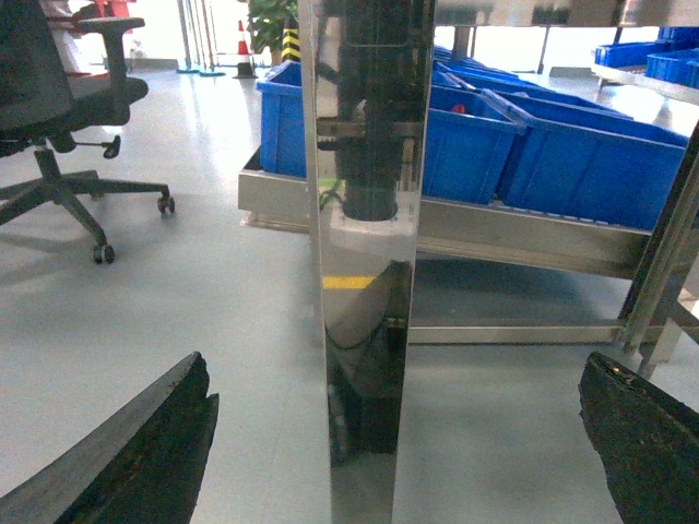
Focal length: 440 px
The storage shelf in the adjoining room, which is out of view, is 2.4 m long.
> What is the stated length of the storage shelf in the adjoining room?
The stated length of the storage shelf is 2.4 m.
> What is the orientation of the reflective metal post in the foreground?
Upright.
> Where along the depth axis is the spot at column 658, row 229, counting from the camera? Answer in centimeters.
79.9 centimetres
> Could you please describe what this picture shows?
The picture shows an indoor work area with a reflective metal post in the foreground, blue plastic bins on a metal rack or conveyor behind it, and a dark office chair on the left, with black gripper fingers at the lower edges.
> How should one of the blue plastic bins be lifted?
By its rim, keeping it level.
